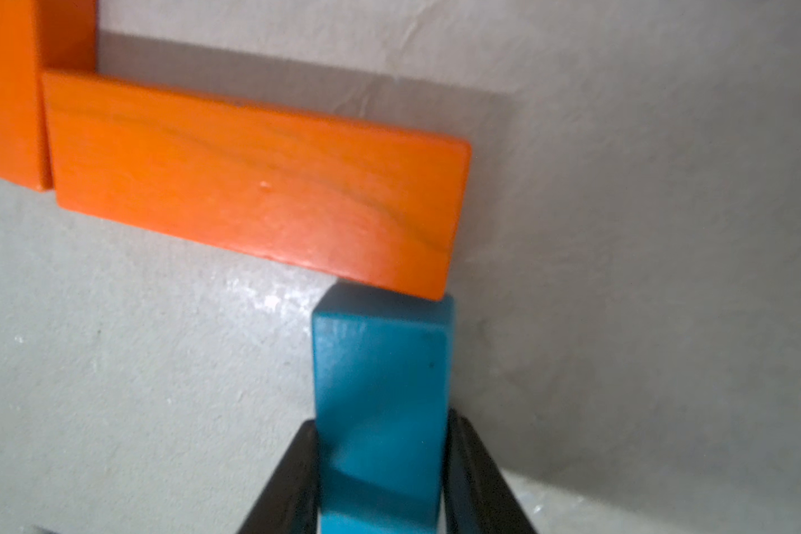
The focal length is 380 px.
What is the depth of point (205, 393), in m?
0.110
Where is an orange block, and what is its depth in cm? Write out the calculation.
Position in the image: (336, 195)
Edges: (231, 249), (259, 104)
Size in the image = √((259 - 231)² + (249 - 104)²) = 148 px
Physical size ≈ 2.8 cm
Depth = focal length × physical size / size in the image = 380 × 2.8 / 148 = 7.2 cm
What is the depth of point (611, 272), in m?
0.078
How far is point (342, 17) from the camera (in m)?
0.074
